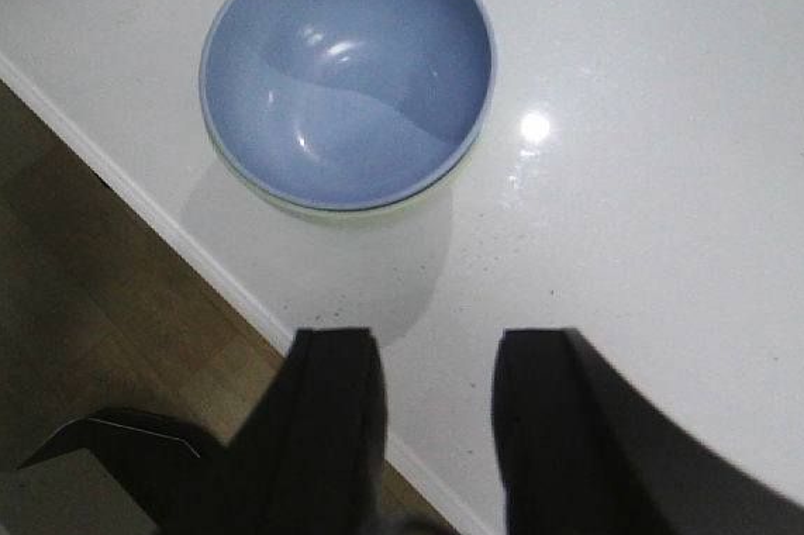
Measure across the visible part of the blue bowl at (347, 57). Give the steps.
Real size: about 13.3 cm
Edge pixels: (200, 73), (492, 73)
Size in the image = 492 - 200 = 292 px
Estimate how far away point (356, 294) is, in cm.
34.3
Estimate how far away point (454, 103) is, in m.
0.347
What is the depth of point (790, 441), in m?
0.319
